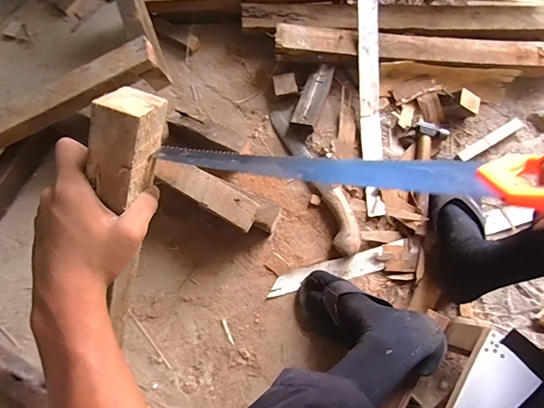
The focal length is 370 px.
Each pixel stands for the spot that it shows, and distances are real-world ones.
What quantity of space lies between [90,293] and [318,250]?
51.1cm

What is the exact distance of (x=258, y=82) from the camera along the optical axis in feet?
2.771

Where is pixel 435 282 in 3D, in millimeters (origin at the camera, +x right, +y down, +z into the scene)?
(315, 151, 715)

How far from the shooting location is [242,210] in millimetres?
674

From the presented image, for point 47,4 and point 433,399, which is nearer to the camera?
point 433,399

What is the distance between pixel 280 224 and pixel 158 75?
1.223 ft

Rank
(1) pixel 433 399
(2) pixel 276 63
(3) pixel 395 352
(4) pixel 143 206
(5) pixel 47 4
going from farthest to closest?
(5) pixel 47 4
(2) pixel 276 63
(1) pixel 433 399
(3) pixel 395 352
(4) pixel 143 206

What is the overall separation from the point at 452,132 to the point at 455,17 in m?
0.261

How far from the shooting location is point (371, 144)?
794 mm

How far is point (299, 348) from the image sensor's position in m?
0.685

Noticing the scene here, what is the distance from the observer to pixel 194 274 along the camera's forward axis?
29.01 inches

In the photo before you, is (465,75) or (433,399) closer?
(433,399)

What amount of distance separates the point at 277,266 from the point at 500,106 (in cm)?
63.1

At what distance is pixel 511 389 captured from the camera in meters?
0.480

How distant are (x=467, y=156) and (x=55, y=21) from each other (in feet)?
3.373

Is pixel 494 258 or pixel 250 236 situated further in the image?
pixel 250 236

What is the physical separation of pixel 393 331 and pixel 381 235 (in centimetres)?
23.0

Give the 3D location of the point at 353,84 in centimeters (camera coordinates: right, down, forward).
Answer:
(17.9, -26.1, 81.5)

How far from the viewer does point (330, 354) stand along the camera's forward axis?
677mm

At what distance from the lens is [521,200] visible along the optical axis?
1.016 feet

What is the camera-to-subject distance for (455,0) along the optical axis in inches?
35.81

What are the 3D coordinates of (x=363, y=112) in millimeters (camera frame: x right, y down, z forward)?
(197, -197, 802)

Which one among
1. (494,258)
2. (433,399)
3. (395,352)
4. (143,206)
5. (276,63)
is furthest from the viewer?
(276,63)
